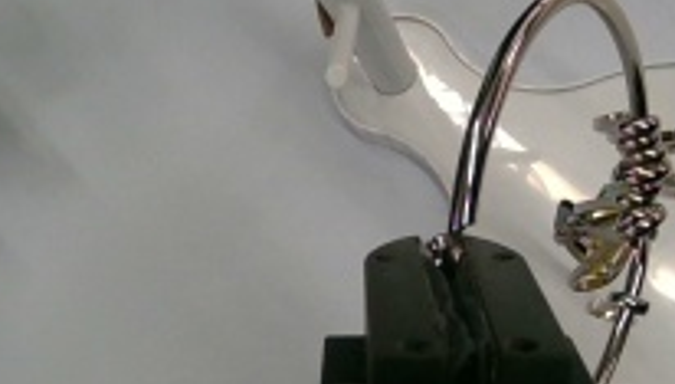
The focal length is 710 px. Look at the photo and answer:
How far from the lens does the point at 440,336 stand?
82 millimetres

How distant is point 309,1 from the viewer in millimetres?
365

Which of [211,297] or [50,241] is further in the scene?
[50,241]

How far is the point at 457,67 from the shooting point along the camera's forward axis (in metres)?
0.320

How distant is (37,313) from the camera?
0.369 m

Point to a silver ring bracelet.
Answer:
(539, 77)

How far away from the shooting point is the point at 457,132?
308 millimetres

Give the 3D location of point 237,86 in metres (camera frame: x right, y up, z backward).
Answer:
(-0.049, 0.052, -0.366)

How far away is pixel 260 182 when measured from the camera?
13.64 inches

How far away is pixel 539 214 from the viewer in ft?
0.937

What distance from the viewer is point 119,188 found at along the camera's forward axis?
14.69 inches

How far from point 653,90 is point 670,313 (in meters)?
0.092

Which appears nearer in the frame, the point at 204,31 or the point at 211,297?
the point at 211,297

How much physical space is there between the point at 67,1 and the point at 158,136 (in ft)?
0.359

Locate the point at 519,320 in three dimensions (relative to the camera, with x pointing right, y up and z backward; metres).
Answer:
(0.022, -0.015, -0.084)

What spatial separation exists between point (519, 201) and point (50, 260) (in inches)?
9.47

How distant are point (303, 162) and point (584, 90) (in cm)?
13.1

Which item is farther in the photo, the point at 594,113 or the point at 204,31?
the point at 204,31
